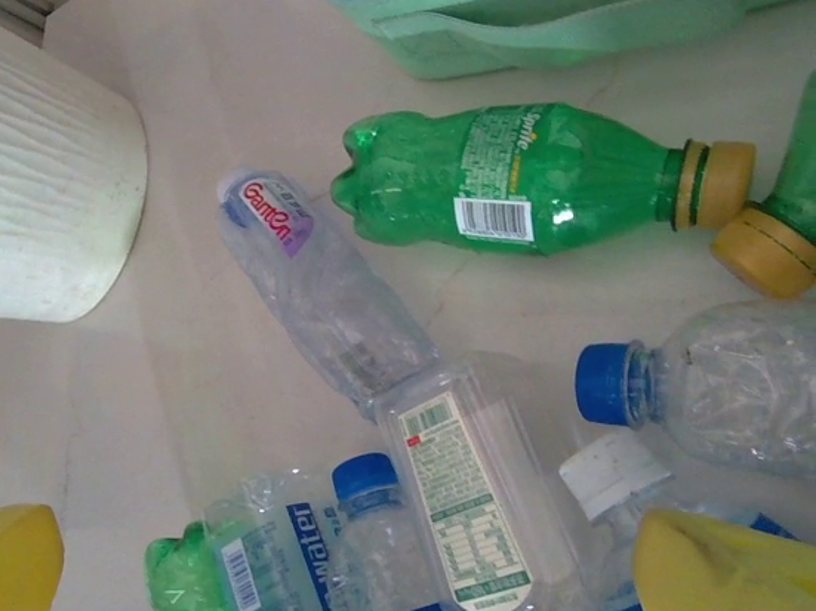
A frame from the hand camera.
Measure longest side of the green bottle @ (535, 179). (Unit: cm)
close to 15.6 centimetres
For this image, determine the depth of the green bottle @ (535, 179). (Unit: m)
That's 0.210 metres.
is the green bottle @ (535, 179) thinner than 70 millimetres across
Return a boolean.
True
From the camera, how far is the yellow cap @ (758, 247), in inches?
Roughly 6.9 inches from the viewpoint.
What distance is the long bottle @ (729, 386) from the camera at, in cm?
16.9 centimetres from the camera.
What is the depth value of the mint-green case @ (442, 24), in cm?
About 24.5 centimetres from the camera.
